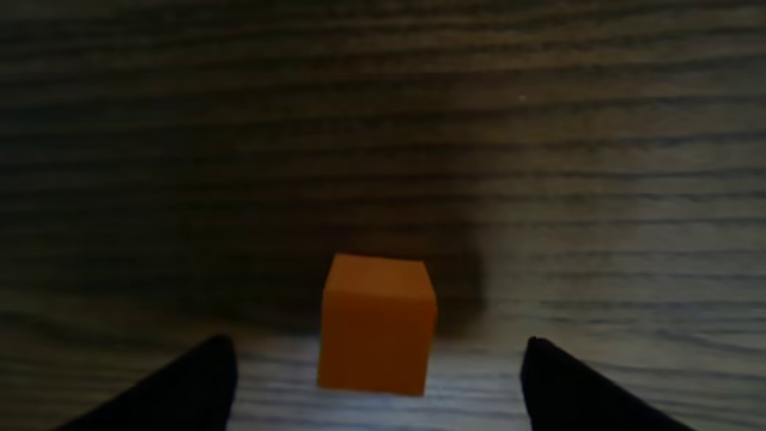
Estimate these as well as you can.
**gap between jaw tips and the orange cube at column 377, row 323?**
~1.6 cm

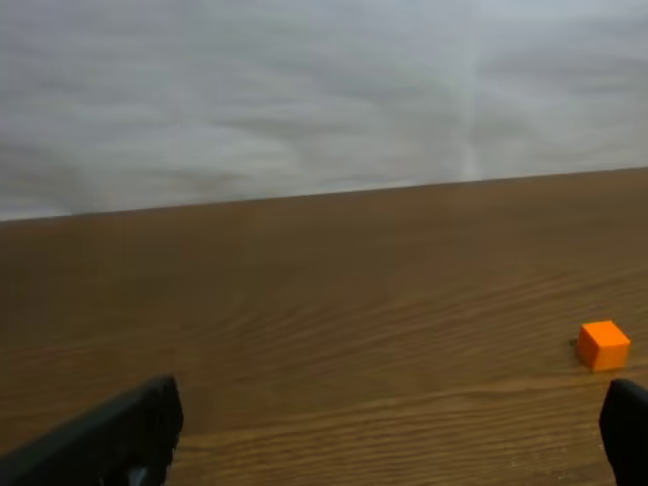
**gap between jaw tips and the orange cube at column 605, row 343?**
~28.5 cm

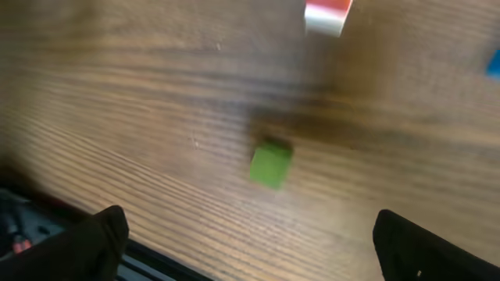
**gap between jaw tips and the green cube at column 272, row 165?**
~9.7 cm

